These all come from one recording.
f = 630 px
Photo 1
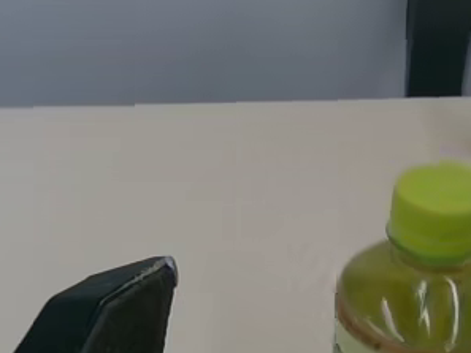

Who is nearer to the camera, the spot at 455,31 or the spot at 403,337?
The spot at 403,337 is closer.

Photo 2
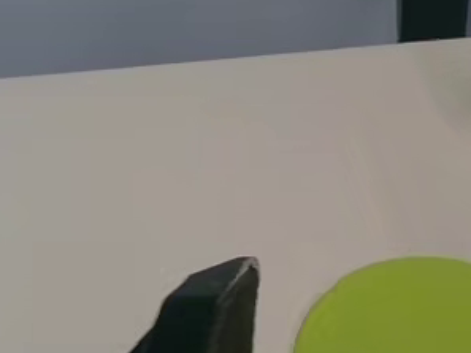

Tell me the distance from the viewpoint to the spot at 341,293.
It's roughly 7.3 centimeters from the lens.

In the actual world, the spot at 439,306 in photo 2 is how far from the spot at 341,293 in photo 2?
Close to 1.2 centimeters.

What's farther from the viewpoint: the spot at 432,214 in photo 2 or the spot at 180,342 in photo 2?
The spot at 432,214 in photo 2 is more distant.

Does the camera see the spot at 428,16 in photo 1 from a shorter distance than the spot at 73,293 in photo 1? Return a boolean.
false

